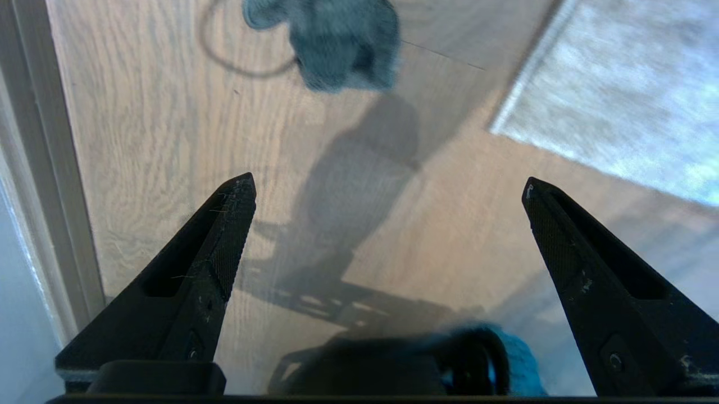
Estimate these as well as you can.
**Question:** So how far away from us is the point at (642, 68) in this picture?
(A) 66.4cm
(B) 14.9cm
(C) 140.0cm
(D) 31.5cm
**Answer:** D

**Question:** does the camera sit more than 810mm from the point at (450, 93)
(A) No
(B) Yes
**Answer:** A

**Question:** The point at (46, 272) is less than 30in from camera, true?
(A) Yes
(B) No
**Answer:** A

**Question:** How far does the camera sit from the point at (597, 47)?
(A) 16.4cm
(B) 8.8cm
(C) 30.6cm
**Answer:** C

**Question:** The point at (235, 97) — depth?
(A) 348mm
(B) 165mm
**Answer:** A

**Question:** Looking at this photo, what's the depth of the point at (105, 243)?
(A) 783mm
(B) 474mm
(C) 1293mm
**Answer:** B

